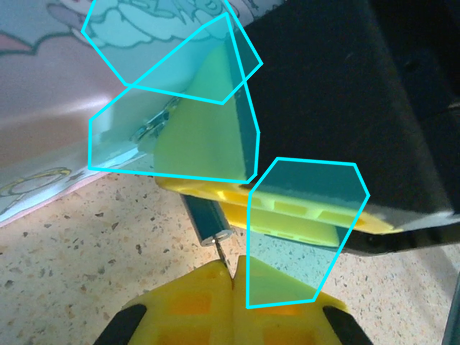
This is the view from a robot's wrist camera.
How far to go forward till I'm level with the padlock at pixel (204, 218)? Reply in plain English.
About 0.010 metres, forward only.

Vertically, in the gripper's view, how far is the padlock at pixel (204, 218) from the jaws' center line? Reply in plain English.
I'd say 0.016 metres up.

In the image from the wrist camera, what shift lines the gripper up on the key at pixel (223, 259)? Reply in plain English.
0.003 metres to the left and 0.007 metres up, roughly.

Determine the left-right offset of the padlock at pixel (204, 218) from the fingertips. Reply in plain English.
Around 0.010 metres to the left.

